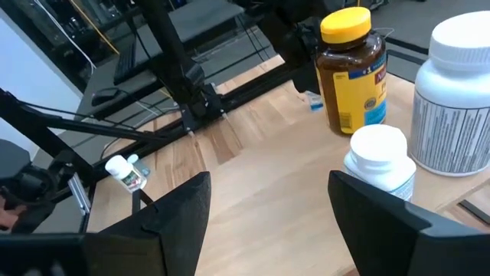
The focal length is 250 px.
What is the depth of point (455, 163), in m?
0.215
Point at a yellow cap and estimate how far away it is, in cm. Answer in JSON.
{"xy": [346, 25], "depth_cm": 22.7}
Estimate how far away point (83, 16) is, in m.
3.155
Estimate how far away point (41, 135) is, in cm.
59.4
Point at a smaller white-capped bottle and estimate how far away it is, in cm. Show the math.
Pixel: (378, 163)
Endpoints: (350, 141), (415, 170)
Size in the image = sqrt((415 - 350)^2 + (170 - 141)^2) = 71 px
Real size ≈ 5.1 cm
Distance = focal length * real size / size in the image = 250 * 5.1 / 71 = 18.0 cm
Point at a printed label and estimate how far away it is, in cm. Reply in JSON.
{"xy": [449, 139], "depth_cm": 20.0}
